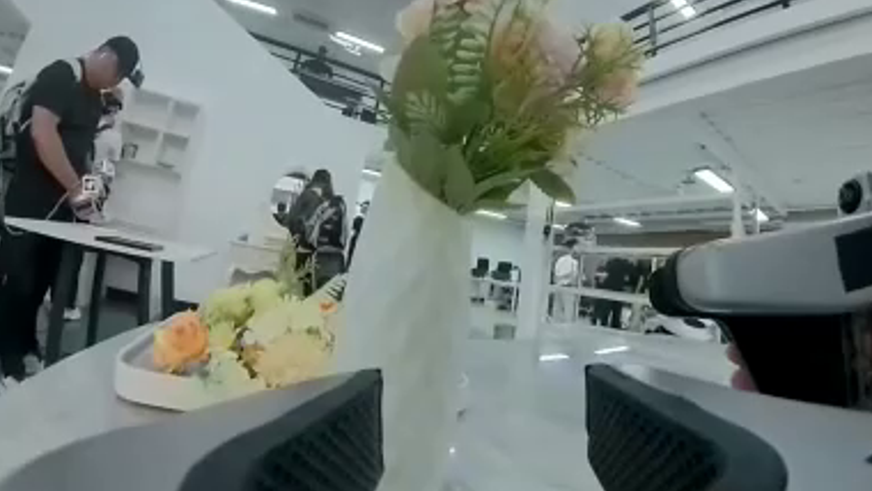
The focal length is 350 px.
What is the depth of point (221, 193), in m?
2.69
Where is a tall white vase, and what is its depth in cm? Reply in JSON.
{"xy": [405, 310], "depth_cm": 15.6}
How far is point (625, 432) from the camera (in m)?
0.07
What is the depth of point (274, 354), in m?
0.23
